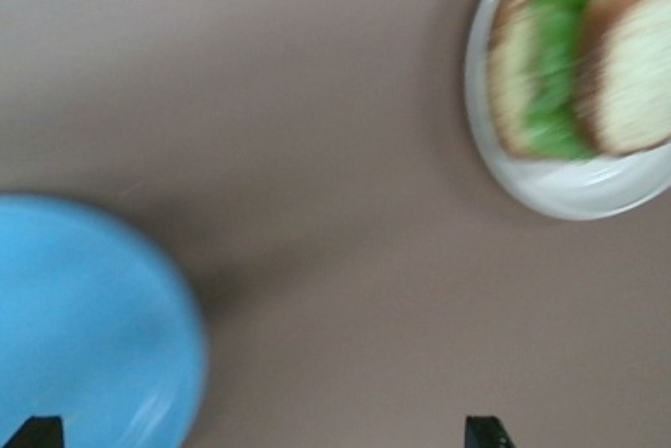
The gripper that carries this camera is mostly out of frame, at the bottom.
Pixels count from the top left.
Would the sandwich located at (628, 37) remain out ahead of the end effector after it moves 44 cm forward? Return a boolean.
false

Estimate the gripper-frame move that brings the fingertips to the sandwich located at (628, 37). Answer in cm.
right by 18.0 cm; up by 11.7 cm; forward by 20.7 cm

